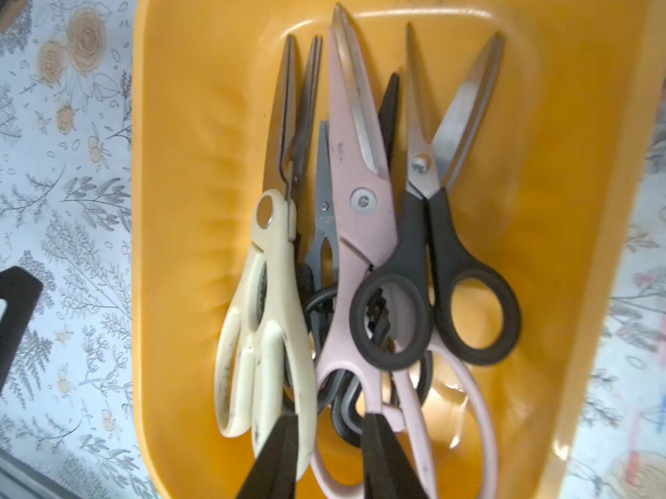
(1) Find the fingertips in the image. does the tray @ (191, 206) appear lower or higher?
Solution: The tray @ (191, 206) is higher in the image.
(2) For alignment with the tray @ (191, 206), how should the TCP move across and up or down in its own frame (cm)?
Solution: The gripper should go 6.8 centimetres left and 3.5 centimetres up.
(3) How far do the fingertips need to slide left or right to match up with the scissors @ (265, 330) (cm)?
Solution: My estimate is 3.0 centimetres left.
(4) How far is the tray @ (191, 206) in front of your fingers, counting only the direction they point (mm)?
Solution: 85 millimetres from the fingertips.
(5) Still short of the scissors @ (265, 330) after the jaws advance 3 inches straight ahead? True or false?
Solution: false
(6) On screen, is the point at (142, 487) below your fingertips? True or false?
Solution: True.
